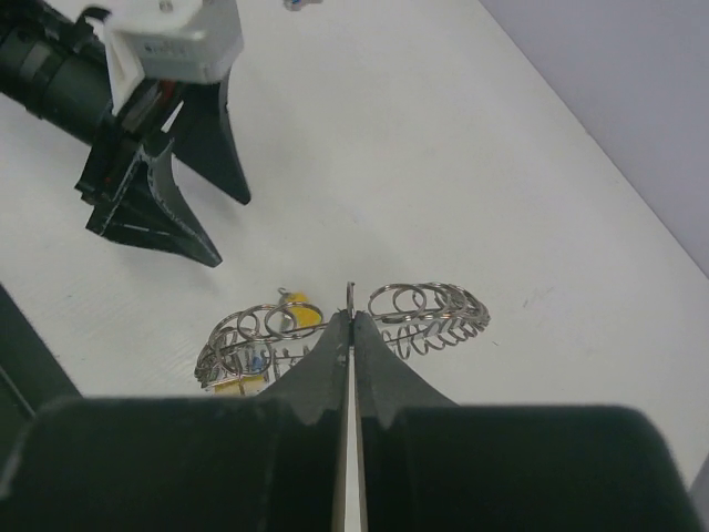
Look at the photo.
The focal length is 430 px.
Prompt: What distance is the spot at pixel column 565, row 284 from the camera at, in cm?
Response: 54.0 cm

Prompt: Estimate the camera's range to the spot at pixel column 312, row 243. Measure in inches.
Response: 17.8 in

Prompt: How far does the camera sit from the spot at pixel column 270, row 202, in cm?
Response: 45.2 cm

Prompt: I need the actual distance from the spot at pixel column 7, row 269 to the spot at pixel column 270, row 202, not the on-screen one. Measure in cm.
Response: 23.7 cm

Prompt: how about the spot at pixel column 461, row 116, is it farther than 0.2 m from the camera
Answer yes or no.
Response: yes

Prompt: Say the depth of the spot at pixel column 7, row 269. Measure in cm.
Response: 36.3 cm

